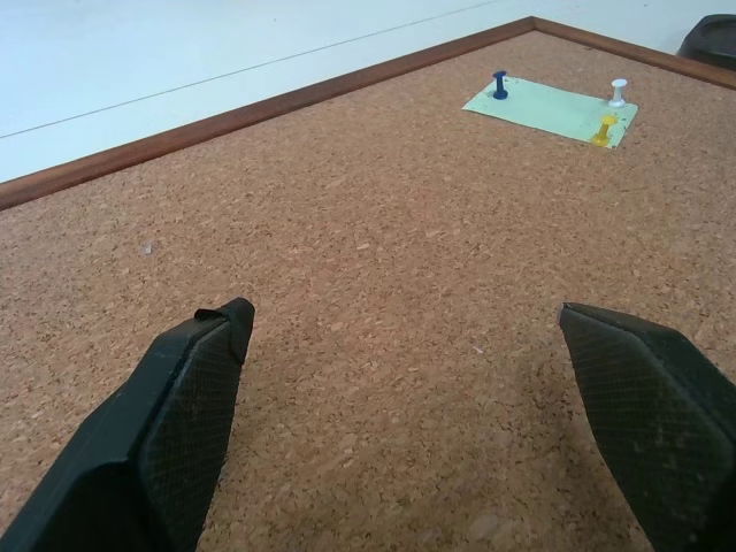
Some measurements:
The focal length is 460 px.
1. Give me the range from the camera to pixel <589, 33>.
Options: 19.7 centimetres | 8.1 centimetres | 30.7 centimetres | 12.7 centimetres
30.7 centimetres
2. How much further from the lens than pixel <61, 423> is pixel <288, 162>?
Options: 8.7 centimetres | 14.7 centimetres | 5.2 centimetres
8.7 centimetres
3. How far away does pixel <677, 268> sit from the point where this was shot?
Options: 9.2 centimetres | 5.7 centimetres | 24.4 centimetres | 15.0 centimetres
15.0 centimetres
